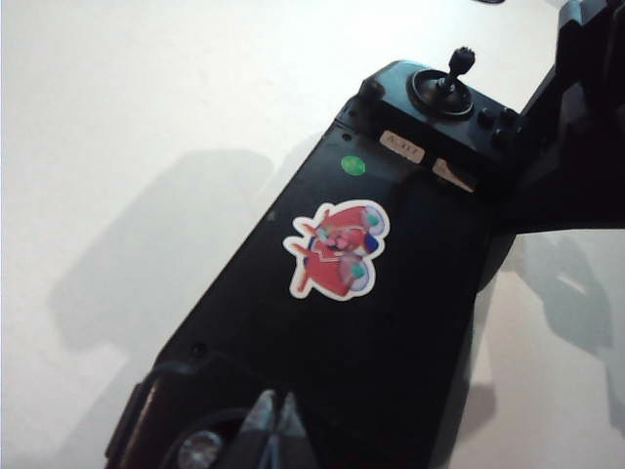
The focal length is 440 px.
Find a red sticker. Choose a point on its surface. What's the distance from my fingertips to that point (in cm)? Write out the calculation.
Where the fingertips would meet: at (277, 413), depth ≈ 9.5 cm
Red sticker: at (337, 249), depth ≈ 15.2 cm
Forward = object depth − fingertip depth = 15.2 − 9.5 = 5.7 cm
Right of the fingertips ≈ 1.5 cm
Down from the fingertips ≈ -3.3 cm
Distance = √(forward² + right² + down²) = √(5.7² + 1.5² + (-3.3)²) = 6.8 cm
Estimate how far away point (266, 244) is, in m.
0.147
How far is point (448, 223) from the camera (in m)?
0.171
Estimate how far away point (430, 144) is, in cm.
18.7
